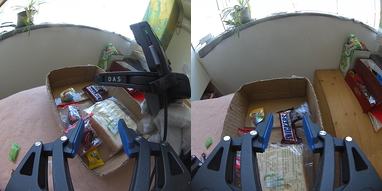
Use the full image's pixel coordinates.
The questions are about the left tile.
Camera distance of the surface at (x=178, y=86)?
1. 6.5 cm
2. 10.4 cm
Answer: 1
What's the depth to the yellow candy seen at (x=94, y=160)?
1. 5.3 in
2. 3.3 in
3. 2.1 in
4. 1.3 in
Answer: 1
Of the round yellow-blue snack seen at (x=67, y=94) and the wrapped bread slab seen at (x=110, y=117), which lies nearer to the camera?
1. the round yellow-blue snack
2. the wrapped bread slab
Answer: 2
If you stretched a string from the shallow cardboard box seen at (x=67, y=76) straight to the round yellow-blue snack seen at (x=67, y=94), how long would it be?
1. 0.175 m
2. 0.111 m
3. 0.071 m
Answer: 3
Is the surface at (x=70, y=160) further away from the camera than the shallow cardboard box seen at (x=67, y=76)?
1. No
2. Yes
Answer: 1
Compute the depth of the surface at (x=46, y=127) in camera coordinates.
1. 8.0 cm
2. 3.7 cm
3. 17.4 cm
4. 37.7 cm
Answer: 3
